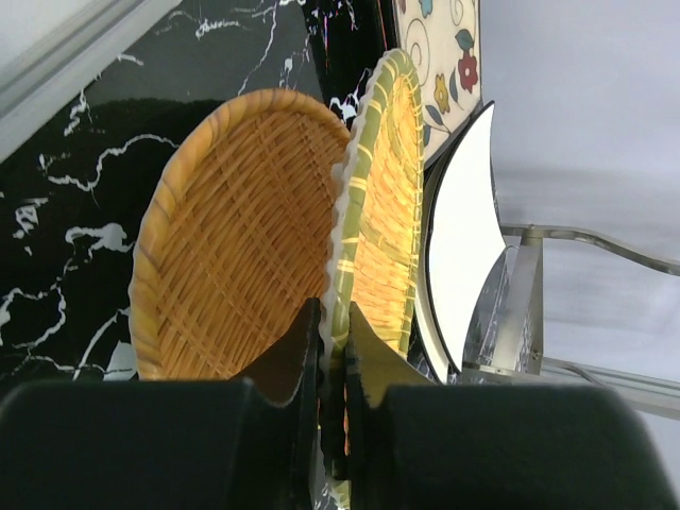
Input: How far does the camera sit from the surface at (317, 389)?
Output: 10.8 centimetres
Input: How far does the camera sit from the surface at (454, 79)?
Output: 38.8 centimetres
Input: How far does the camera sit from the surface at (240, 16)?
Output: 18.8 centimetres
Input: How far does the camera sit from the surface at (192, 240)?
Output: 15.7 centimetres
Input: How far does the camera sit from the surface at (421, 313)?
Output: 37.3 centimetres
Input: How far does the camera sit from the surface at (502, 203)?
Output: 71.4 centimetres
